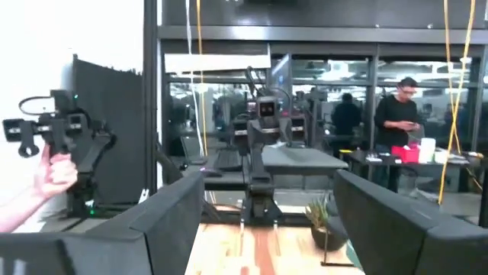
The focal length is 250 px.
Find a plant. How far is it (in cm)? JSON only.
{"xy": [316, 211], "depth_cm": 69.1}
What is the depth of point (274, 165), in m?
1.130
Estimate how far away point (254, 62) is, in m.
3.551
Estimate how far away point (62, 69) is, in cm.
236.3
